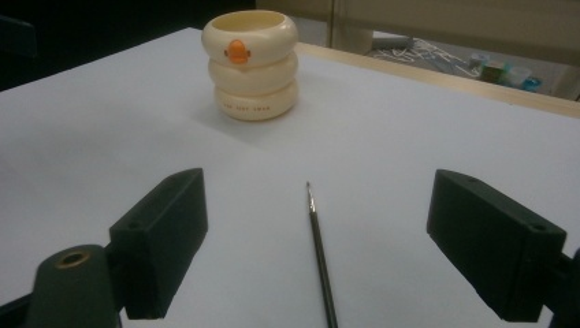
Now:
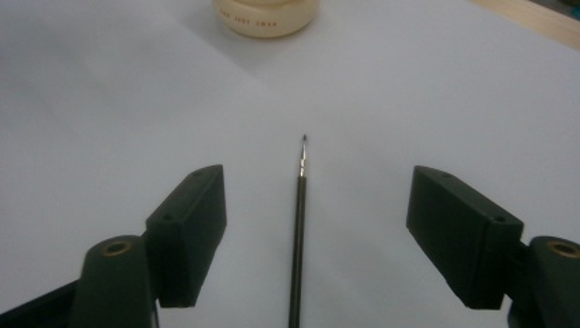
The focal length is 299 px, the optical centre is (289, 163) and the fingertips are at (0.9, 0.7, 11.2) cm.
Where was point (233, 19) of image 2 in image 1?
[235, 109]
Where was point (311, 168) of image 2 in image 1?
[318, 206]
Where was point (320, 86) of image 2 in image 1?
[313, 147]
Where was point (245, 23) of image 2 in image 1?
[245, 110]
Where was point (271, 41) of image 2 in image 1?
[266, 121]
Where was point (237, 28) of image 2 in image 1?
[238, 115]
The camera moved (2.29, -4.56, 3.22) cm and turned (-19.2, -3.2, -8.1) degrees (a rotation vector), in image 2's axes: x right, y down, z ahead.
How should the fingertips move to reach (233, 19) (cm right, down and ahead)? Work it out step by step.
Same point in image 1: (235, 109)
Lens distortion: small
With the camera's turn undone = (235, 109) rotated by (19.2, 3.2, 8.1) degrees = (263, -12)
Parallax in y = -12 - 19 = -31 px
Pixels from centre = -12 - 163 = -175 px
Depth = (focal length * move down - pixels from centre * move ahead) / parallax = (299 * (-4.56) - (-175) * 3.22) / (-31) = (-1363.44 - (-563.5)) / (-31) = -799.94 / (-31) = 25.8 cm
Right of the camera ~ -4.9 cm
Down from the camera ~ -12.5 cm
From the fingertips = (right, down, depth) - fingertips = (-4.9, -12.5, 25.8) - (0.9, 0.7, 11.2) = (-5.8, -13.2, 14.6) cm
Between the fingers? no
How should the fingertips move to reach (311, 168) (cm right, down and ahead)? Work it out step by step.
Same point in image 1: (318, 206)
Lens distortion: small
With the camera's turn undone = (318, 206) rotated by (19.2, 3.2, 8.1) degrees = (336, 110)
Parallax in y = 110 - 168 = -58 px
Pixels from centre = 110 - 163 = -53 px
Depth = (focal length * move down - pixels from centre * move ahead) / parallax = (299 * (-4.56) - (-53) * 3.22) / (-58) = (-1363.44 - (-170.66)) / (-58) = -1192.78 / (-58) = 20.6 cm
Right of the camera = (x - centre x) * depth / focal length = (311 - 289) * 20.6 / 299 = 1.5 cm
Down from the camera = (y - centre y) * depth / focal length = (168 - 163) * 20.6 / 299 = 0.3 cm
From the fingertips = (right, down, depth) - fingertips = (1.5, 0.3, 20.6) - (0.9, 0.7, 11.2) = (0.6, -0.4, 9.4) cm
Between the fingers? no
